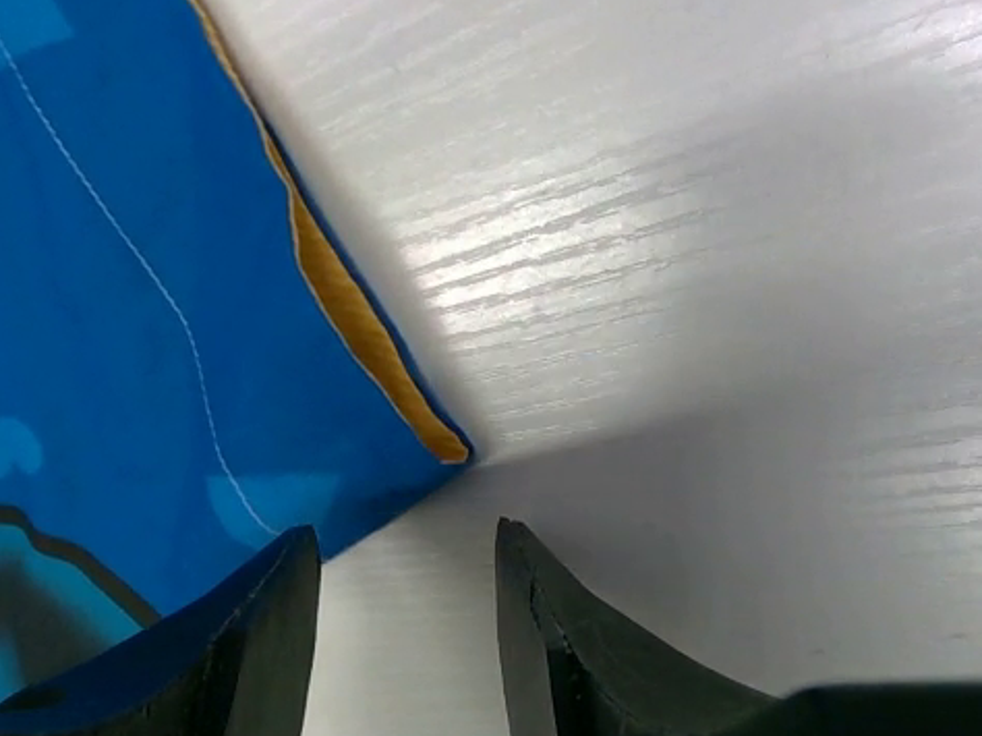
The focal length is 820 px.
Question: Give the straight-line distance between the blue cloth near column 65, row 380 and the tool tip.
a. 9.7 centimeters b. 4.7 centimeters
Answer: a.

